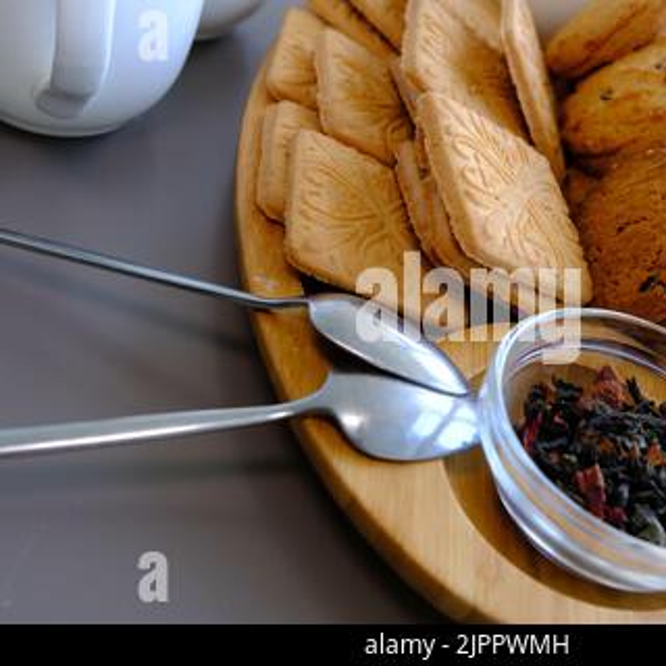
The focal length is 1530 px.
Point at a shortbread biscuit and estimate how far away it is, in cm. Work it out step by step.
Position in the image: (502, 198)
Endpoints: (423, 96), (581, 300)
Size in the image = sqrt((581 - 423)**2 + (300 - 96)**2) = 258 px
Real size ~ 7.3 cm
Distance from the camera = focal length * real size / size in the image = 1530 * 7.3 / 258 = 43.3 cm
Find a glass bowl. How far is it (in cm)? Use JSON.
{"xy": [658, 381], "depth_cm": 43.3}
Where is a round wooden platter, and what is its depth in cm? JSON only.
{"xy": [463, 490], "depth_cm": 39.1}
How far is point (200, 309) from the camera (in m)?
0.428
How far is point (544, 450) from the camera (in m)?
0.389
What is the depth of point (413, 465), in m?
0.388
